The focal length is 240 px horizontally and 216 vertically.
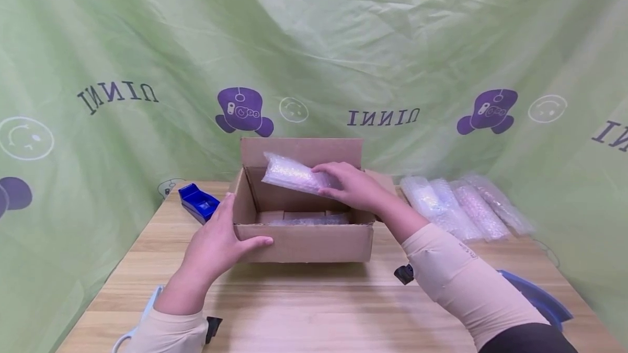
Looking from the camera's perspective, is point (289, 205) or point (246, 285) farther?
point (289, 205)

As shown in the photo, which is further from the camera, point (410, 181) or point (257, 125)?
point (410, 181)

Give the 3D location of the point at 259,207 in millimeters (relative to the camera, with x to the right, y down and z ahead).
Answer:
(-143, 93, 647)

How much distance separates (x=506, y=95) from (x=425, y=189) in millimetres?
317

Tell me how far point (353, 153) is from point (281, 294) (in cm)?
36.3

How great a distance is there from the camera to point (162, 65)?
1.702ft

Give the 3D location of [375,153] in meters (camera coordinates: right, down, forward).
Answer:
(0.170, -0.070, 0.669)

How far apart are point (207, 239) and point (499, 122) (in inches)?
29.35

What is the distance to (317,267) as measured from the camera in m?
0.56

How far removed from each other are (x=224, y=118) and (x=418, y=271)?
0.53 m

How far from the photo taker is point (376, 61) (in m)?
0.48

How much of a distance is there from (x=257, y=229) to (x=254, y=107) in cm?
31.5

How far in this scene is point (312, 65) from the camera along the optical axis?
483 mm

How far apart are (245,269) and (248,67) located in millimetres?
485

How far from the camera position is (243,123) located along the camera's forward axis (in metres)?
0.59

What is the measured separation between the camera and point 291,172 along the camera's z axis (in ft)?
1.54

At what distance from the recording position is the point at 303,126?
23.99 inches

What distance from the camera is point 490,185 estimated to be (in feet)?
2.30

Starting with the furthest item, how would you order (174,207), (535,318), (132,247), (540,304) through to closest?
1. (174,207)
2. (132,247)
3. (540,304)
4. (535,318)

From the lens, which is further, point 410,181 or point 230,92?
point 410,181

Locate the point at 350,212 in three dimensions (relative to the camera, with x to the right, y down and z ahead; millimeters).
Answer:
(97, 106, 646)

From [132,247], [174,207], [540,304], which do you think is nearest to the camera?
[540,304]

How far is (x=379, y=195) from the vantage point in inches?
15.91
